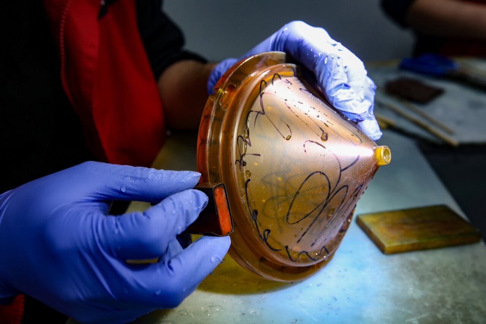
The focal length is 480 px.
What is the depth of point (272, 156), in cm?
32.0
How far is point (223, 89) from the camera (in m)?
0.329
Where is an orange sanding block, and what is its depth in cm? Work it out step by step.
Position in the image: (417, 229)
Opposite edges: (358, 224), (478, 232)
Size in the image = √((478 - 358)² + (232 - 224)²) = 120 px
Real size ≈ 10.8 cm
Distance = focal length × real size / size in the image = 480 × 10.8 / 120 = 43.2 cm
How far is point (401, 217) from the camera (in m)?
0.439
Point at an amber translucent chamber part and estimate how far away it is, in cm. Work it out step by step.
Position in the image: (283, 166)
Opposite edges: (253, 56), (310, 274)
Size in the image = √((310 - 253)² + (274 - 56)²) = 225 px
Real size ≈ 15.5 cm
Distance = focal length × real size / size in the image = 480 × 15.5 / 225 = 33.1 cm
